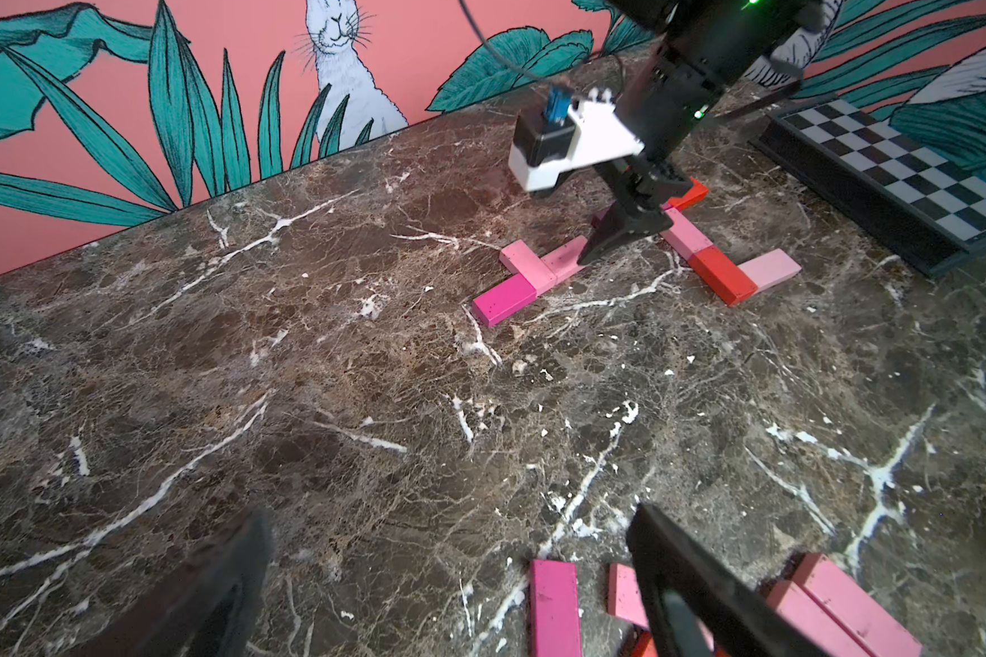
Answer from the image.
How far must you still advance to be level with the pale pink block seen at (x=822, y=579)?
Answer:
~8.8 centimeters
To line the tool tip up with the pale pink block seen at (x=822, y=579), do you move up or down in the image?
Answer:
down
Tell me if the pale pink block seen at (x=822, y=579) is further right than the fingers. (Y/N)
Answer:
Y
Which side would I find the purple block seen at (x=510, y=296) on relative to my fingers, left or right?
Answer:
right
